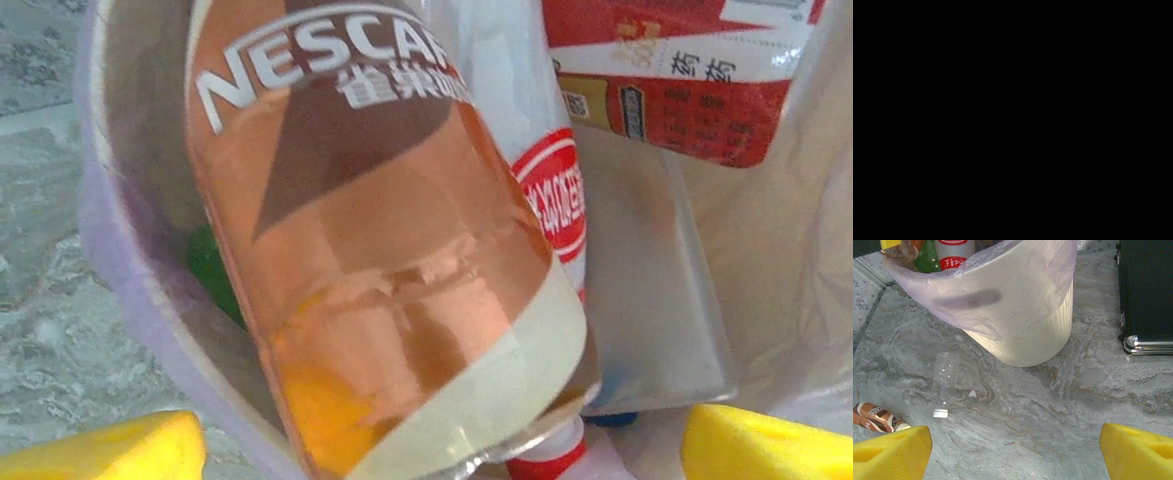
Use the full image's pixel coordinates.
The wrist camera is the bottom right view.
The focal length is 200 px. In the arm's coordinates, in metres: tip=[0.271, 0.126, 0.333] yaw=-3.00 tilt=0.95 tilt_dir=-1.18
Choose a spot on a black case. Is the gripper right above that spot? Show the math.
Black case: at (1145, 290)
Spot straight below the gripper: (1071, 452)
Offset right in the picture ≈ 0.185 m
Offset up in the picture ≈ 0.275 m
Picture right, in the arm's axes = (cos(yaw), sin(yaw)) = (cos(-3.00), sin(-3.00)) = (-0.990, -0.141)
Picture up, in the arm's axes = (-sin(yaw), cos(yaw)) = (0.141, -0.990)
Move = offset right * picture right + offset up * picture up = 0.185 * (-0.990, -0.141) + 0.275 * (0.141, -0.990) = (-0.144, -0.298) m
Goal = tip + move = (0.271, 0.126) + (-0.144, -0.298) = (0.127, -0.172) m
Distance to move = sqrt((-0.144)^2 + (-0.298)^2) = 0.331 m
Lined up (within 0.02 m)? 0.331 >= 0.02, so no
